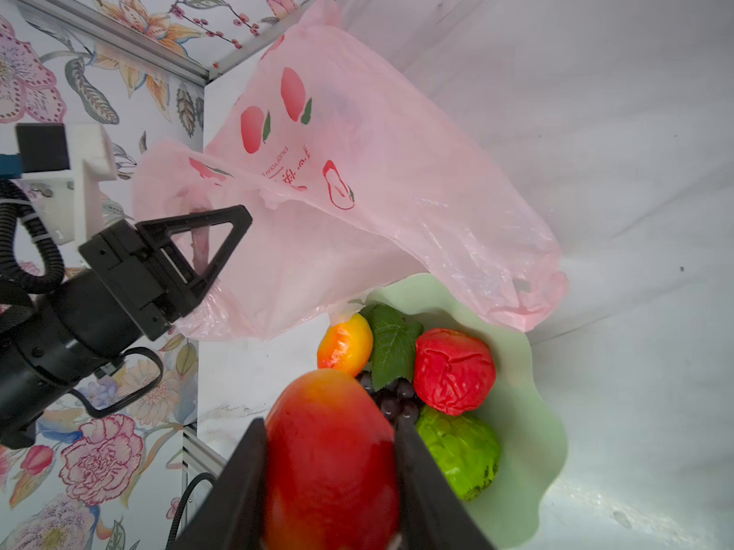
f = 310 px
- Estimate depth: the surface at (608, 400). I need it in millimetres. Roughly is fine. Return JSON.
- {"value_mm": 278}
- The glossy orange-red toy mango at (328, 428) is less than 100 millimetres from camera, true? Return JSON.
- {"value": true}
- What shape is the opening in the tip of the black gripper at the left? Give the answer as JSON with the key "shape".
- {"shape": "triangular"}
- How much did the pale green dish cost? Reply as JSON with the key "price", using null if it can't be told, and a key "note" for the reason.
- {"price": null, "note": "The photo does not show what the dish cost."}
- Please tell me the depth of the surface at (237, 360) as seen from the camera. I need it in millimetres. Roughly is fine. Return JSON.
- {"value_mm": 545}
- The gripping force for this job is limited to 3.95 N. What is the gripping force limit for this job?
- 3.95 N
- What's the straight distance from the surface at (237, 360) over to the glossy orange-red toy mango at (328, 428) in millimetres? Roughly is fine. Return JSON.
- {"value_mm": 524}
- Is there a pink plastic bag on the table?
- Yes, a pink plastic bag is lying on the table.
